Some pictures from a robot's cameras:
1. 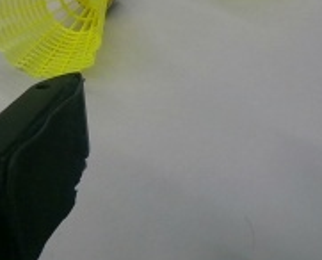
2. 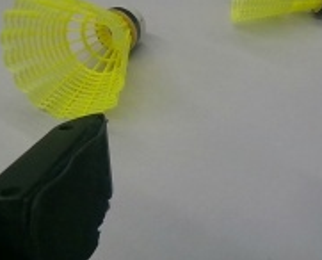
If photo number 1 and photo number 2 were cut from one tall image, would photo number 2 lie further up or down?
up
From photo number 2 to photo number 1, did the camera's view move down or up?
down
